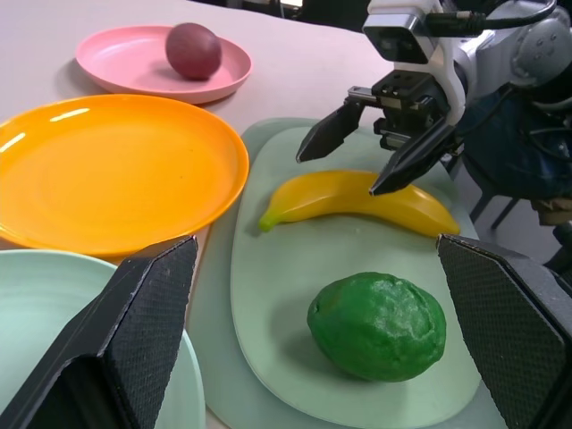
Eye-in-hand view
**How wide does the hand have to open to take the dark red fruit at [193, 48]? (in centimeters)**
6.2cm.

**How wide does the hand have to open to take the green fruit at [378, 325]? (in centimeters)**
6.8cm.

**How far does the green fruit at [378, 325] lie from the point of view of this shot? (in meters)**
0.164m.

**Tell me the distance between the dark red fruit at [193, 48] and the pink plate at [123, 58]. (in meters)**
0.100m.

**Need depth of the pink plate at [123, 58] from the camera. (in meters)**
0.423m.

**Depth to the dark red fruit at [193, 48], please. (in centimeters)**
38.9cm.

